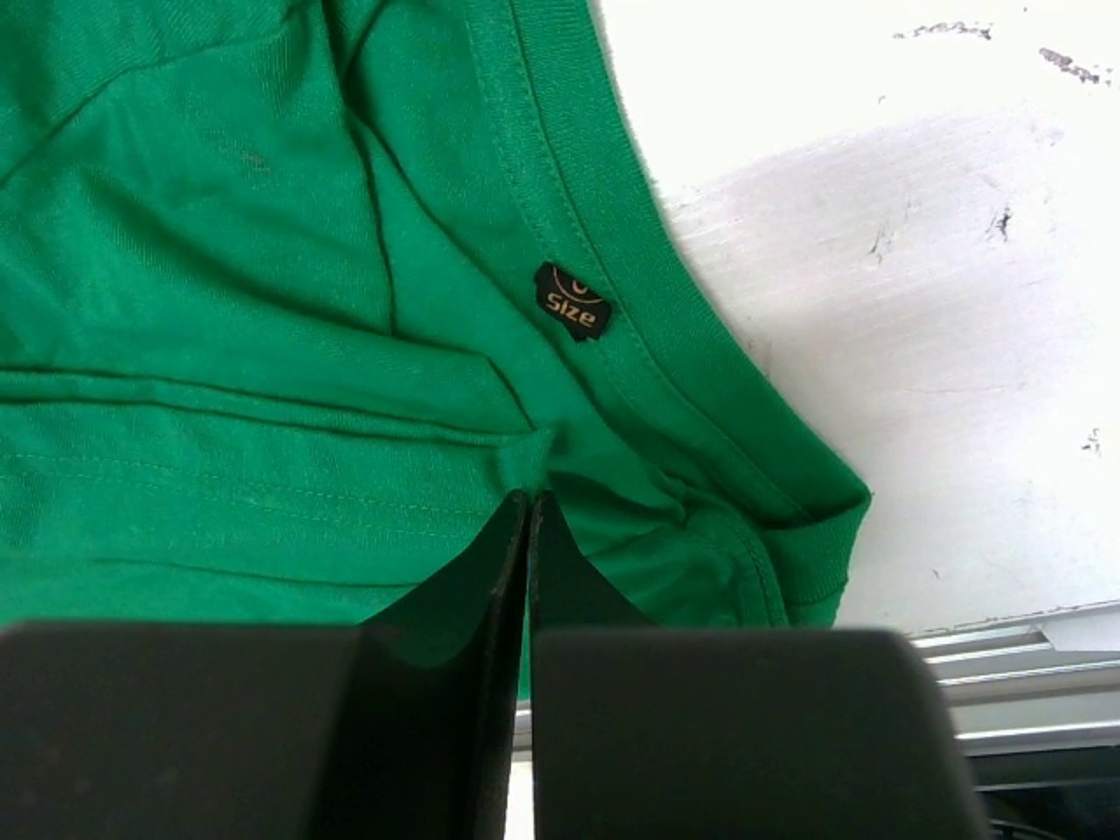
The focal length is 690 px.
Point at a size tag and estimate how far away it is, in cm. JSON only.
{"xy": [566, 298], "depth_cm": 14.0}
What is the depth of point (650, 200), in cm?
13.3
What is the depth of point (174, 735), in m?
0.030
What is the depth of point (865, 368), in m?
0.148
